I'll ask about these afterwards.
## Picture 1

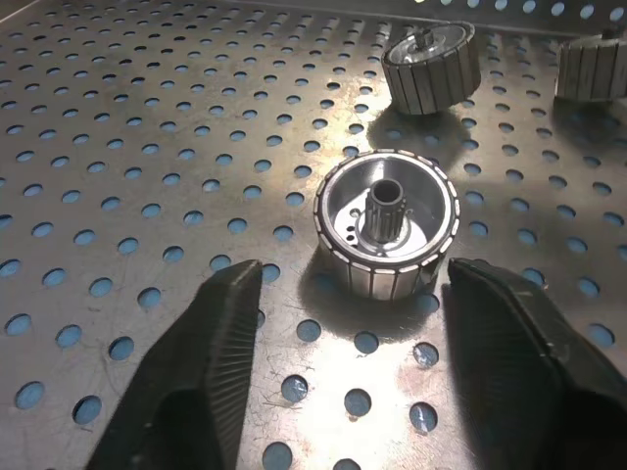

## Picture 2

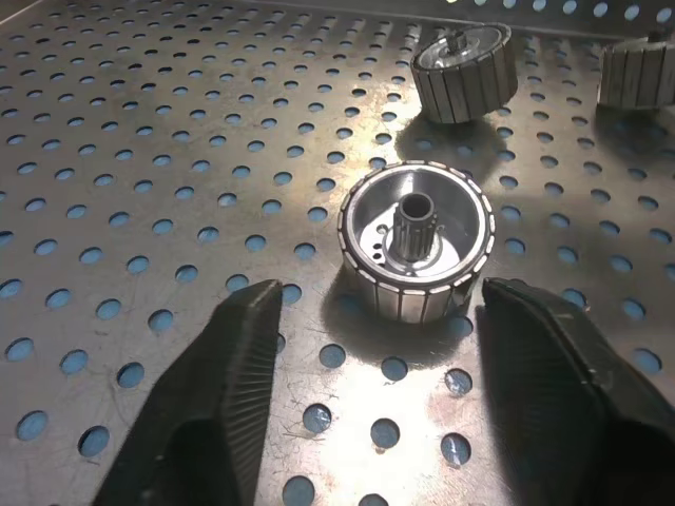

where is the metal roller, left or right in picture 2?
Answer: right
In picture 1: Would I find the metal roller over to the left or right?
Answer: right
